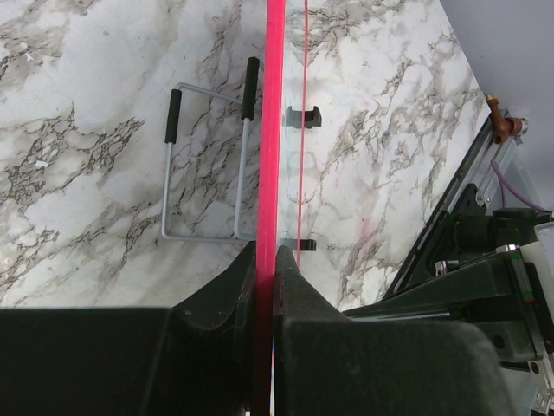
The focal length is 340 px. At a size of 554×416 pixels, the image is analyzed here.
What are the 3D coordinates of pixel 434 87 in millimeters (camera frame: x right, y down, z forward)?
(265, -212, 572)

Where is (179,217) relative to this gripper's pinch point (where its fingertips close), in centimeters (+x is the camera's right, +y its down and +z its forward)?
(-9.1, -1.3, 18.2)

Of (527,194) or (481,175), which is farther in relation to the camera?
(527,194)

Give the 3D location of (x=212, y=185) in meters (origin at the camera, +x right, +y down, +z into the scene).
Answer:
(-0.069, -0.027, 0.351)

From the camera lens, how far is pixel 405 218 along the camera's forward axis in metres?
0.519

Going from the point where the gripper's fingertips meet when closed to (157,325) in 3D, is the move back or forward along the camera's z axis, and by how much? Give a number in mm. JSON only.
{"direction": "back", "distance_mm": 115}

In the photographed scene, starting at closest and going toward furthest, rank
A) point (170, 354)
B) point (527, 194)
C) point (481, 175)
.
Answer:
point (170, 354)
point (481, 175)
point (527, 194)

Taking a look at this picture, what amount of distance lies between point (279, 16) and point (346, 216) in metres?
0.357

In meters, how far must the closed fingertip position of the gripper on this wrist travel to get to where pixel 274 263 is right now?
0.036

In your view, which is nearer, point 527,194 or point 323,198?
point 323,198

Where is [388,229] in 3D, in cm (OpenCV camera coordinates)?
(16.0, 2.5, 49.7)

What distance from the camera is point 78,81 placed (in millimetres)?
287

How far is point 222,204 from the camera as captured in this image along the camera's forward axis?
1.168 ft

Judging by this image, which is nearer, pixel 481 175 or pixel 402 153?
pixel 402 153

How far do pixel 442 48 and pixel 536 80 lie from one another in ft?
0.635

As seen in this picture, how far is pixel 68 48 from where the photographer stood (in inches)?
11.18

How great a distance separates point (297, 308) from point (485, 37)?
733mm

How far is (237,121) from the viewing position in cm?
36.8

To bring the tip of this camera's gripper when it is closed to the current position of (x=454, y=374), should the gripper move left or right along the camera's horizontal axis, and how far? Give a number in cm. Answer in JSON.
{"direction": "right", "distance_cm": 2.3}

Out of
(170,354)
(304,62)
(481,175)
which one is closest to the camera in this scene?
(170,354)

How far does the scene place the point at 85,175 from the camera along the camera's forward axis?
0.945 ft

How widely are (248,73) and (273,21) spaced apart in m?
0.275

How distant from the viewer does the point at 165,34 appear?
12.94 inches

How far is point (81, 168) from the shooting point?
0.287m

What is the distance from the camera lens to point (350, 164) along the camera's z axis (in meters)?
0.459

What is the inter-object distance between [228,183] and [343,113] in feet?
0.643

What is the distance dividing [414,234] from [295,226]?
0.231 m
